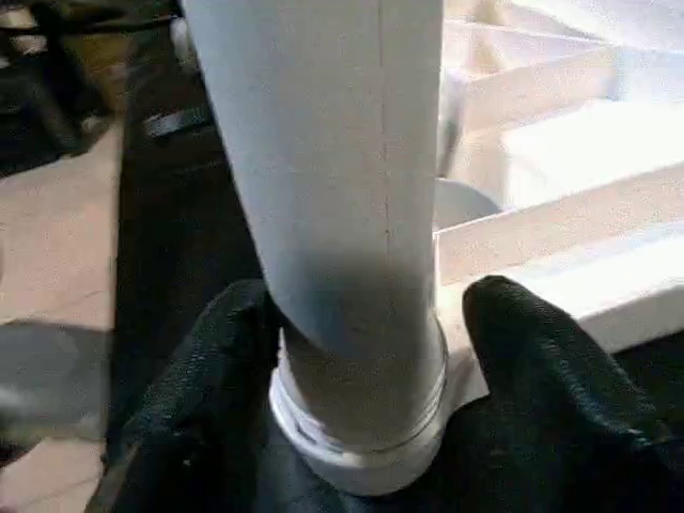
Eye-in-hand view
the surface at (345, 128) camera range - 0.060 m
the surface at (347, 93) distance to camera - 0.056 m
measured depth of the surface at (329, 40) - 0.052 m
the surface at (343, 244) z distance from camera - 0.072 m
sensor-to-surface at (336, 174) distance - 0.064 m
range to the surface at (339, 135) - 0.060 m
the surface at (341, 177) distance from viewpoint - 0.064 m
